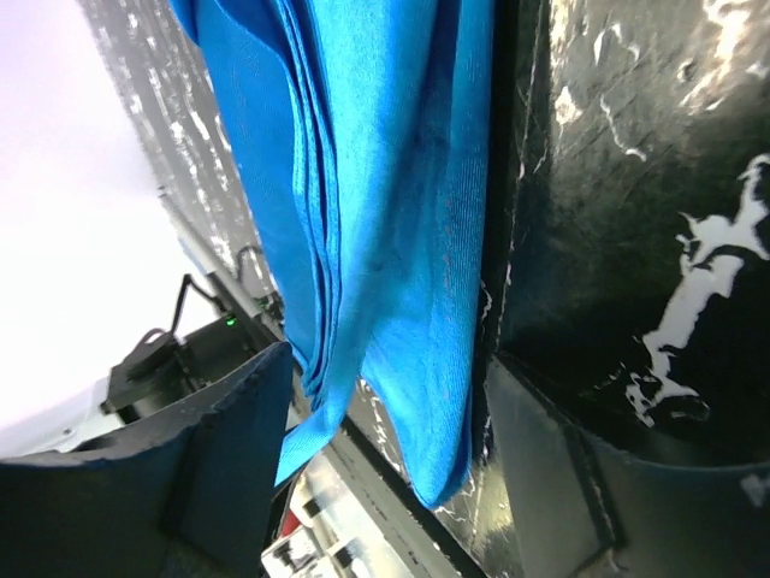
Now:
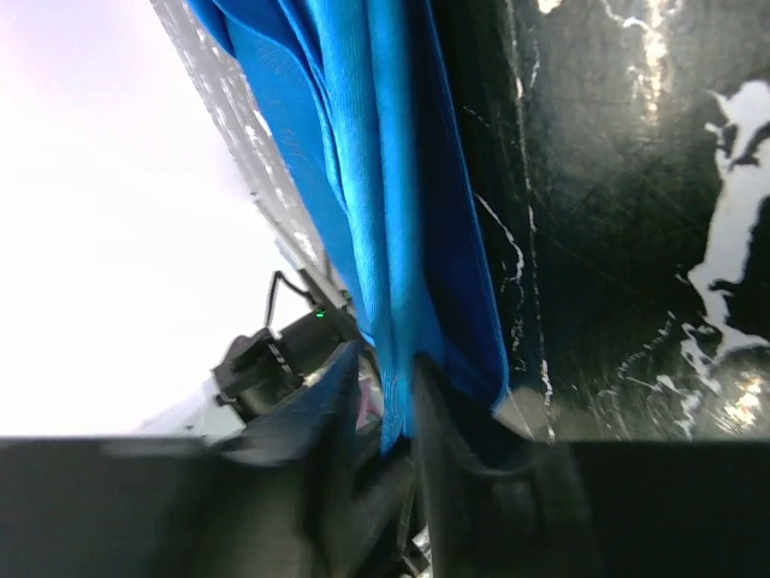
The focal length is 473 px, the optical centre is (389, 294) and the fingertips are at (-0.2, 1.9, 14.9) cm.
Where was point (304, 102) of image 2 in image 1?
[278, 108]
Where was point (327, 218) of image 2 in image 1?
[273, 225]
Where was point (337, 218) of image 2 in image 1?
[282, 226]
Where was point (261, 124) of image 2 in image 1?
[197, 125]
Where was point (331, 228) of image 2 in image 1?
[275, 234]
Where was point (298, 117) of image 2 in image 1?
[264, 121]
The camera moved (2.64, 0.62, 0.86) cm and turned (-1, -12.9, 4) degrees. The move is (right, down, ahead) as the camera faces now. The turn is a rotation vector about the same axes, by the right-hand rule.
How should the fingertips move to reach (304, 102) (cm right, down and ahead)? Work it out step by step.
Match in image 1: (278, 108)
Lens distortion: small
Without the rotation = (278, 108) rotated by (1, 12.9, -4) degrees = (373, 108)
Shift in x = 373 - 304 = 69 px
Pixels from centre = 373 - 389 = -16 px
Depth = (focal length * move right - pixels from centre * move ahead) / shift = (473 * 2.64 - (-16) * 0.86) / 69 = (1248.72 - (-13.76)) / 69 = 1262.48 / 69 = 18.3 cm
Right of the camera = (x - centre x) * depth / focal length = (304 - 389) * 18.3 / 473 = -3.3 cm
Down from the camera = (y - centre y) * depth / focal length = (102 - 294) * 18.3 / 473 = -7.4 cm
Offset = (right, down, depth) - fingertips = (-3.3, -7.4, 18.3) - (-0.2, 1.9, 14.9) = (-3.1, -9.3, 3.4) cm
Between the fingers? no
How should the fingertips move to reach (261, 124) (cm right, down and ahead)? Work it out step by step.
Match in image 1: (197, 125)
Lens distortion: small
Without the rotation = (197, 125) rotated by (1, 12.9, -4) degrees = (301, 136)
Shift in x = 301 - 261 = 40 px
Pixels from centre = 301 - 389 = -88 px
Depth = (focal length * move right - pixels from centre * move ahead) / shift = (473 * 2.64 - (-88) * 0.86) / 40 = (1248.72 - (-75.68)) / 40 = 1324.4 / 40 = 33.1 cm
Right of the camera = (x - centre x) * depth / focal length = (261 - 389) * 33.1 / 473 = -9.0 cm
Down from the camera = (y - centre y) * depth / focal length = (124 - 294) * 33.1 / 473 = -11.9 cm
Offset = (right, down, depth) - fingertips = (-9.0, -11.9, 33.1) - (-0.2, 1.9, 14.9) = (-8.8, -13.8, 18.2) cm
Between the fingers? no
